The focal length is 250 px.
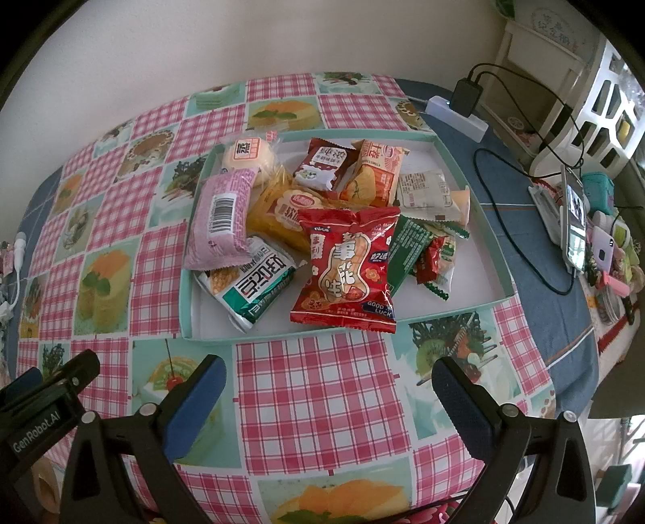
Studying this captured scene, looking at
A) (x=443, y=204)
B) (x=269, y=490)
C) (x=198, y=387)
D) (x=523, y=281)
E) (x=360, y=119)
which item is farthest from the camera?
(x=360, y=119)

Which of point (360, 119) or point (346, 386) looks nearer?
point (346, 386)

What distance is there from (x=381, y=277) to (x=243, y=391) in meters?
0.136

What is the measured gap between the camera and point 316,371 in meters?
0.185

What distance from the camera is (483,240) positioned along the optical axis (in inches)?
8.73

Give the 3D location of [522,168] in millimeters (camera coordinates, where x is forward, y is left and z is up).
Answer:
(309, -356, 210)

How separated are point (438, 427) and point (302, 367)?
12.0 centimetres

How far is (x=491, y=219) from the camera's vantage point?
253 millimetres

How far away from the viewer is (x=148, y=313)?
0.650 feet

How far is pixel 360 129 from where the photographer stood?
10.25 inches

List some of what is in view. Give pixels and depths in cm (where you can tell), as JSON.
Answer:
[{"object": "red peanut bag", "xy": [347, 274], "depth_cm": 15.2}, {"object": "phone", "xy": [575, 230]}, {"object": "green-and-white packet", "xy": [254, 288], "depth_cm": 17.9}, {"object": "shallow mint-green tray", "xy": [487, 231], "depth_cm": 21.6}, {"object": "yellow bag", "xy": [288, 212], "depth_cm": 19.2}, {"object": "round bun", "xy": [248, 155], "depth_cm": 21.4}]

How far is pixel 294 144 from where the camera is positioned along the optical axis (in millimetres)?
267

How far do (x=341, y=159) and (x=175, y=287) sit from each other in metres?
0.214

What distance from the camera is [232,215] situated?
0.572 feet

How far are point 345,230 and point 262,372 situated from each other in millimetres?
124

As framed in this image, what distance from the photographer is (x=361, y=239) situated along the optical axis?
149 mm

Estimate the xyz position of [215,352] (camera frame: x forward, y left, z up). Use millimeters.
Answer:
(188, 93, -57)

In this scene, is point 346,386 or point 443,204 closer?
point 346,386
